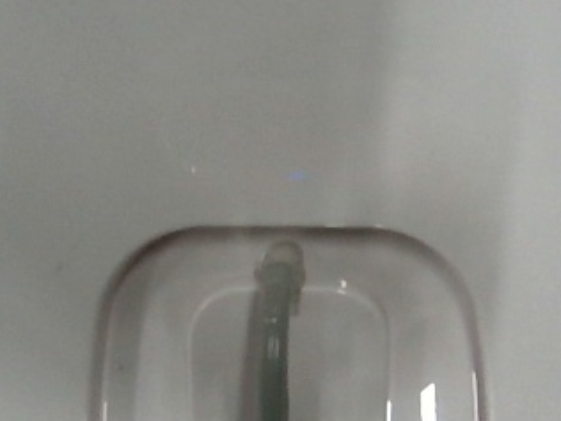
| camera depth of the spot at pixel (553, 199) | 160 mm |
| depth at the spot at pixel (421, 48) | 159 mm |
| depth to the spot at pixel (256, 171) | 168 mm |
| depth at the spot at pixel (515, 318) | 166 mm |
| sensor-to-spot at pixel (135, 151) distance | 168 mm |
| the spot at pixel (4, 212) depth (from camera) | 172 mm |
